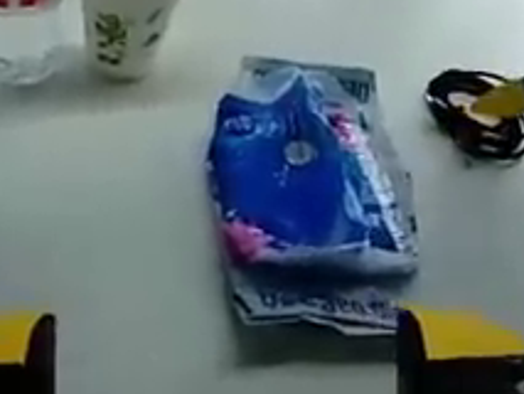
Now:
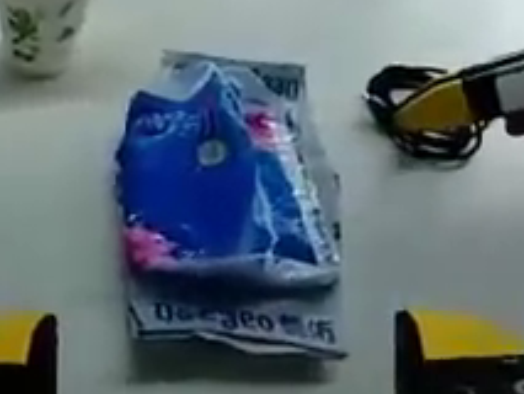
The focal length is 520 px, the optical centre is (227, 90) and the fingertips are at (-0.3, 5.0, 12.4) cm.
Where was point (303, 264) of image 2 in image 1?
[388, 253]
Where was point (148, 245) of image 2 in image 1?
[248, 238]
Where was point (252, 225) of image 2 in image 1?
[344, 218]
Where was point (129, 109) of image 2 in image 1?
[217, 111]
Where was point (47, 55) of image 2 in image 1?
[133, 59]
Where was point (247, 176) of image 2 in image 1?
[335, 173]
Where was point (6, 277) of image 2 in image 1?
[99, 272]
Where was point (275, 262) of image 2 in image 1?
[369, 251]
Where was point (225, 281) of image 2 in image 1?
[321, 270]
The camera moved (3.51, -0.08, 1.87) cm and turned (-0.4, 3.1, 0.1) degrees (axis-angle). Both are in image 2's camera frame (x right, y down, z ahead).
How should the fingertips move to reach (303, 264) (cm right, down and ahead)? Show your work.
Match in image 1: (388, 253)
Lens distortion: too large to triangulate
Depth ≈ 23.9 cm
Right of the camera ≈ 3.7 cm
Down from the camera ≈ 8.4 cm
From the fingertips = (right, down, depth) − fingertips = (3.7, 8.4, 23.9) − (-0.3, 5.0, 12.4) = (4.0, 3.4, 11.5) cm
Would closing now pinch that exact spot? no
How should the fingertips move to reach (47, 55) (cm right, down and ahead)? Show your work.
Match in image 1: (133, 59)
Lens distortion: too large to triangulate
Depth ≈ 32.7 cm
Right of the camera ≈ -11.8 cm
Down from the camera ≈ -2.3 cm
From the fingertips = (right, down, depth) − fingertips = (-11.8, -2.3, 32.7) − (-0.3, 5.0, 12.4) = (-11.5, -7.3, 20.3) cm
Would closing now pinch that exact spot? no
